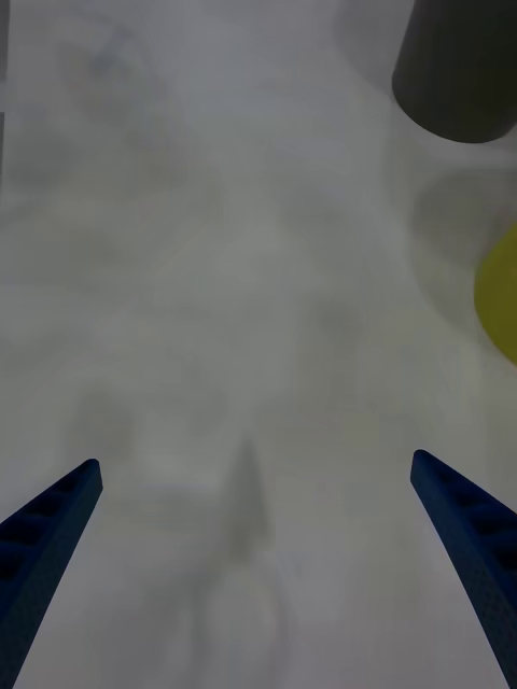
Judging by eye, pixel (116, 157) is 42.3 cm from the camera.
In camera coordinates, the gray bin @ (458, 66) has a depth of 42.4 cm.
The green bin @ (500, 290) has a depth from the camera of 37.3 cm.
The camera sees pixel (303, 226) at a depth of 42.0 cm.
Pixel (256, 403) appears at a camera distance of 34.0 cm.
Pixel (324, 366) appears at a camera distance of 36.1 cm.
From the camera's viewpoint, the farther of pixel (404, 589) and pixel (49, 585) is pixel (404, 589).
Judging by eye, pixel (379, 121) is 50.3 cm from the camera.
